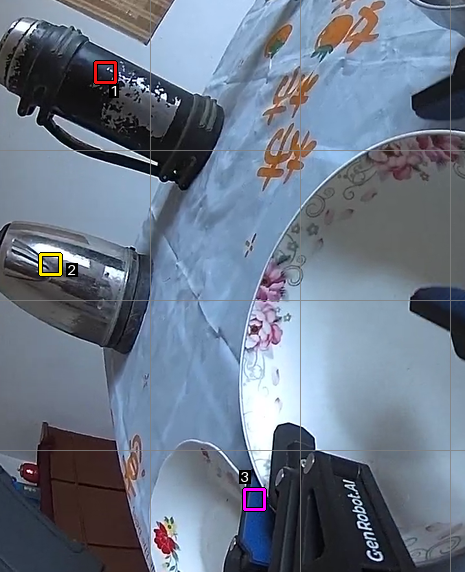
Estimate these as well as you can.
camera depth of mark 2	51.7 cm
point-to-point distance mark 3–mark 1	47.4 cm
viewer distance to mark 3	16.5 cm
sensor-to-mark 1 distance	43.0 cm
